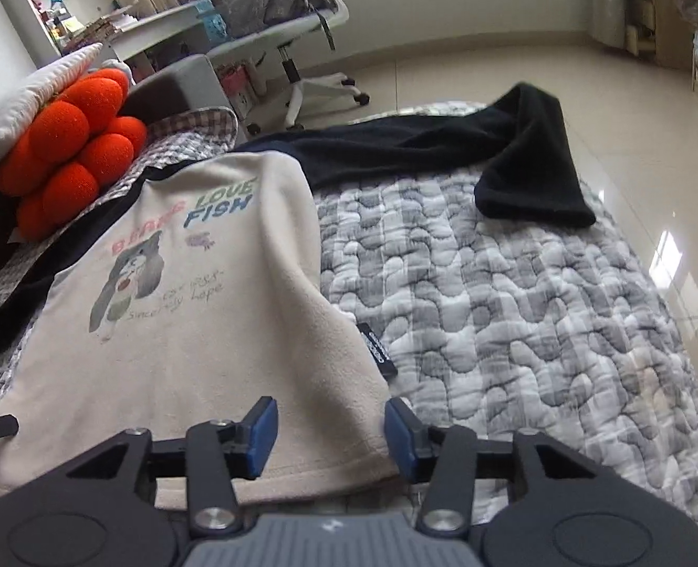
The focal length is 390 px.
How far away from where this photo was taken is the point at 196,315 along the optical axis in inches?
10.93

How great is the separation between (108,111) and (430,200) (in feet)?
2.390

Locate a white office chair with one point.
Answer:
[295, 32]

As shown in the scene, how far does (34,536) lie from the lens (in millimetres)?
37

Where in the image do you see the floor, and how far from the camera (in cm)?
[510, 54], 171.4 cm

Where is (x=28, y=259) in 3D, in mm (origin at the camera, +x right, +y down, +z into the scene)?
(-676, -67, 622)

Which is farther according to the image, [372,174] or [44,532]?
[372,174]

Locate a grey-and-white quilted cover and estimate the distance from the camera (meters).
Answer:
(510, 300), 0.212 meters

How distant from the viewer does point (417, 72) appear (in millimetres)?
1776

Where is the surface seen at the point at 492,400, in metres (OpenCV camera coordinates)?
(0.070, 0.056, 0.174)

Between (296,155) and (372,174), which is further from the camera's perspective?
(296,155)

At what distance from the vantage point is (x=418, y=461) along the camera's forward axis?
0.088 metres

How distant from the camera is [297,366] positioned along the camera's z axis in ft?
0.681

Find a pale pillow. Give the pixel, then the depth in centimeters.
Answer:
(32, 101), 53.4 centimeters

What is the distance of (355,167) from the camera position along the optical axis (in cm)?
35.1

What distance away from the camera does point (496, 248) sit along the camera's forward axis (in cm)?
24.3

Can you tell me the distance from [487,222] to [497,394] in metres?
0.130

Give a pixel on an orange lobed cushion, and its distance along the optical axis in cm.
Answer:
[66,153], 59.8 cm

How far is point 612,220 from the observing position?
0.253 meters

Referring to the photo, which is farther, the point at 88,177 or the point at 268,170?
the point at 88,177

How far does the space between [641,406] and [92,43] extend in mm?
1760

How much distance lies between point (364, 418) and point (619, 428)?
12.4cm
